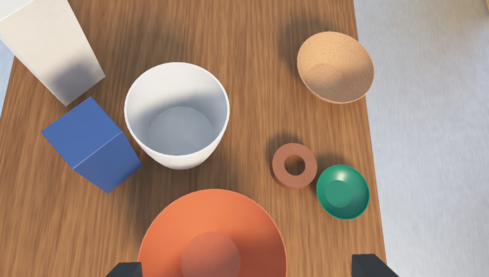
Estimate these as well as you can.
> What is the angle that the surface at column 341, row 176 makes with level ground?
Approximately 32 degrees.
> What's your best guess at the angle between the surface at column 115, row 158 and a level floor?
Approximately 90 degrees.
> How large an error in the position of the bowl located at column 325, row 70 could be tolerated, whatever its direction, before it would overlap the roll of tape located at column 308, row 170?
Approximately 7.4 cm.
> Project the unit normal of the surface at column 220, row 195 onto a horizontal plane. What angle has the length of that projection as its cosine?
Approximately 18 degrees.
